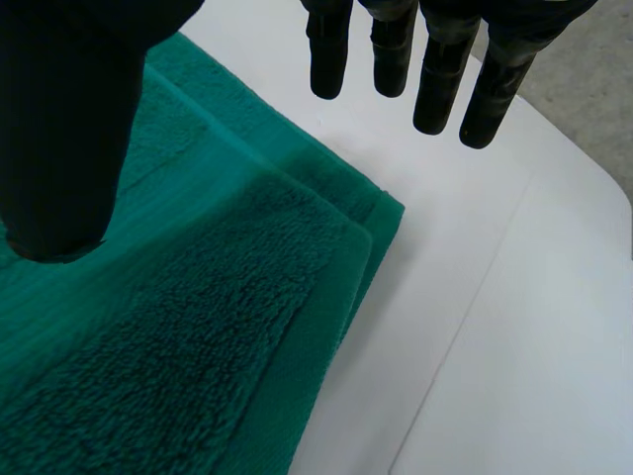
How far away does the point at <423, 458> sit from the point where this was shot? About 166 mm.
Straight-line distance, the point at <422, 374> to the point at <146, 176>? About 157 mm.
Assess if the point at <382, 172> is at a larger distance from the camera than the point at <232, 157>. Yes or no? Yes.
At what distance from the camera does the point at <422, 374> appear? About 189 mm.
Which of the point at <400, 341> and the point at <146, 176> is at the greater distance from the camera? The point at <400, 341>.
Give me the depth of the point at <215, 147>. About 191 mm.
